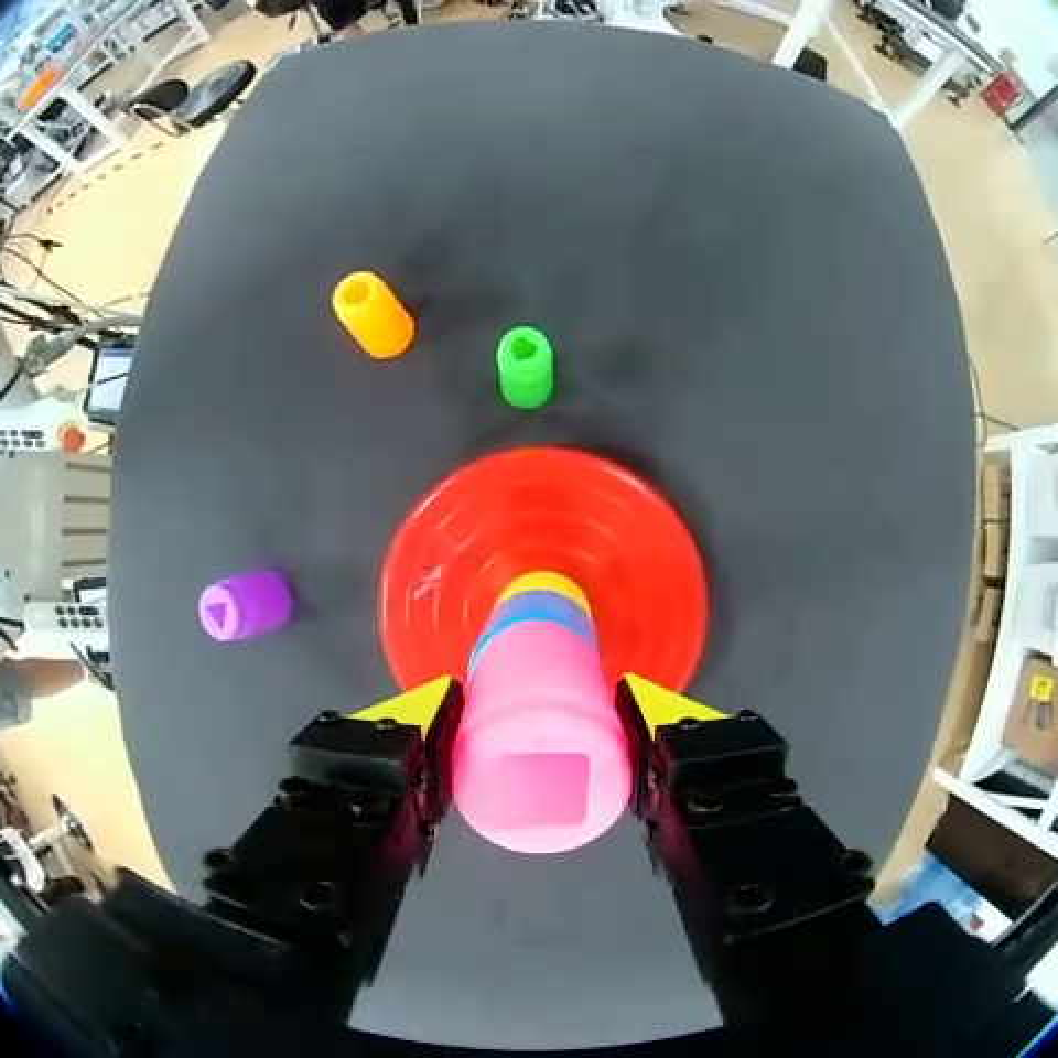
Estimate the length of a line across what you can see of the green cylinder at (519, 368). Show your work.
Real size ≈ 2.5 cm
Opposite edges: (497, 368), (552, 368)
Size in the image = 552 - 497 = 55 px
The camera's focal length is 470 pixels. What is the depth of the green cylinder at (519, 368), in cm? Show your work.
Depth = focal length × real size / size in the image = 470 × 2.5 / 55 = 21.4 cm
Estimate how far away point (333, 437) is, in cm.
24.6
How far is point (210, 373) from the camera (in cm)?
24.4
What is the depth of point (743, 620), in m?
0.251
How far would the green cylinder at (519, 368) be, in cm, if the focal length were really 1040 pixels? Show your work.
Depth = focal length × real size / size in the image = 1040 × 2.5 / 55 = 47.3 cm
